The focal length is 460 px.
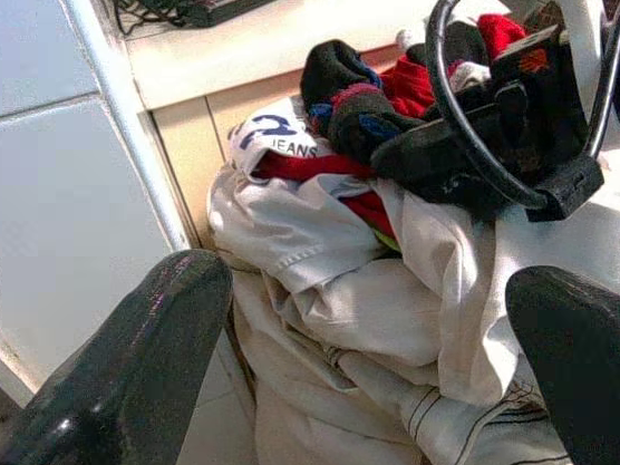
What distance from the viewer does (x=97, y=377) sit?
6.1 cm

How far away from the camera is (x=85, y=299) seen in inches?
11.53

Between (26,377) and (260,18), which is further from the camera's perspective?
(260,18)

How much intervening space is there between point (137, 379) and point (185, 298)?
1.8 centimetres

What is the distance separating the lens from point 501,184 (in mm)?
132

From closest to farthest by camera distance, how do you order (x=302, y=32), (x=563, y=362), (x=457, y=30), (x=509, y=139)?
(x=563, y=362) → (x=509, y=139) → (x=457, y=30) → (x=302, y=32)

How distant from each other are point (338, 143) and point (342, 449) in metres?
0.202

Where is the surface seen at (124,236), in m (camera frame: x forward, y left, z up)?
(0.285, 0.114, -0.003)

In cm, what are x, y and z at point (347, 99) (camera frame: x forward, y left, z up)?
(28.6, -2.4, 8.3)

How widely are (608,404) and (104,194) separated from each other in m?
0.261

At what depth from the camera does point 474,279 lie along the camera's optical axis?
0.656ft

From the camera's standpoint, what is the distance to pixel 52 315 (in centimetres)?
28.8

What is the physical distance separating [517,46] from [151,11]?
20.41 inches

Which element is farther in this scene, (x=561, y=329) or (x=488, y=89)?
(x=488, y=89)

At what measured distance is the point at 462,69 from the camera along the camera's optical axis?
31.5 cm

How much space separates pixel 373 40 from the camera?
1.676 ft

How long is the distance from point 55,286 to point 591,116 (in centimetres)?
29.0

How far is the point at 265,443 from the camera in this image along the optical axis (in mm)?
426

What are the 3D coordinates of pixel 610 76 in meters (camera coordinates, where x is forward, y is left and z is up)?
(0.158, -0.108, 0.056)

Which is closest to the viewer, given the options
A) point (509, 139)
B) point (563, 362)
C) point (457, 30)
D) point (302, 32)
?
point (563, 362)

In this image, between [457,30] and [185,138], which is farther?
[185,138]

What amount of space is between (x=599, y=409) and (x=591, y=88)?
5.57 inches

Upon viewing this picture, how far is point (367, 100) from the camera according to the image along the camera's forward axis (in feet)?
0.905
